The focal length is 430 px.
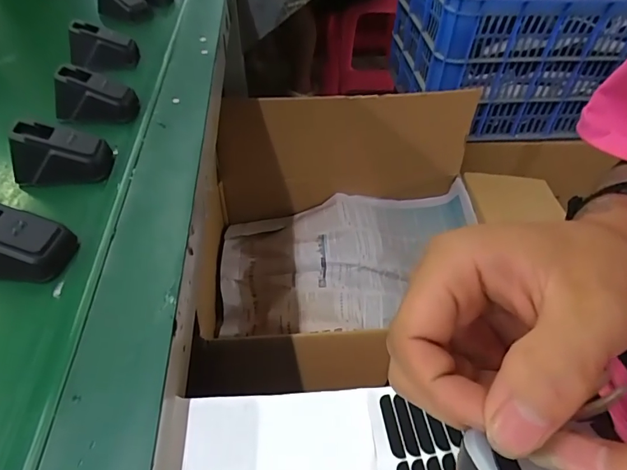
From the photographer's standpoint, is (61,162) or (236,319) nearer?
(61,162)

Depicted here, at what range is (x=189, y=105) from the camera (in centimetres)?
43.2

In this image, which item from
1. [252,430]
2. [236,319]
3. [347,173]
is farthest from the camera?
[347,173]

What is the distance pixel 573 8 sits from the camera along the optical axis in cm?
75.4

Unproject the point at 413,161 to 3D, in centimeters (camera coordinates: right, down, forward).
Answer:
(19.9, -14.7, 85.5)

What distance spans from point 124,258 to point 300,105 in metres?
0.53

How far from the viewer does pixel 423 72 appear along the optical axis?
3.031ft

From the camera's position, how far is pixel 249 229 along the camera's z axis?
88.9 centimetres

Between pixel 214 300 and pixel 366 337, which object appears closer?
pixel 366 337

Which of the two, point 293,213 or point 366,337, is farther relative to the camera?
point 293,213

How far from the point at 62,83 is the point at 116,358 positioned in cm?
28.0

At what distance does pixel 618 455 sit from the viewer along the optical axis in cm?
13.3

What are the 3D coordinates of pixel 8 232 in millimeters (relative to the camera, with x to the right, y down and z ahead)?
(-193, -2, 272)

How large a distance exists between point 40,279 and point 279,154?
0.58 m

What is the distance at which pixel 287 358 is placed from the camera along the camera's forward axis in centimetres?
63.7

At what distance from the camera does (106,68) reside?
489 mm

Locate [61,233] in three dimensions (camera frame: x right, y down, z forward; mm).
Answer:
(-169, -1, 289)

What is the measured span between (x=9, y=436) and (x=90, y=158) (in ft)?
0.67

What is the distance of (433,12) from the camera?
834mm

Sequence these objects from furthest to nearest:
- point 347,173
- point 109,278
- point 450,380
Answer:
point 347,173 → point 109,278 → point 450,380

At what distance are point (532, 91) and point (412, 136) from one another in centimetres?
28.2

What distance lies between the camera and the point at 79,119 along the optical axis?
40.5cm

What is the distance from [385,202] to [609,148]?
577mm
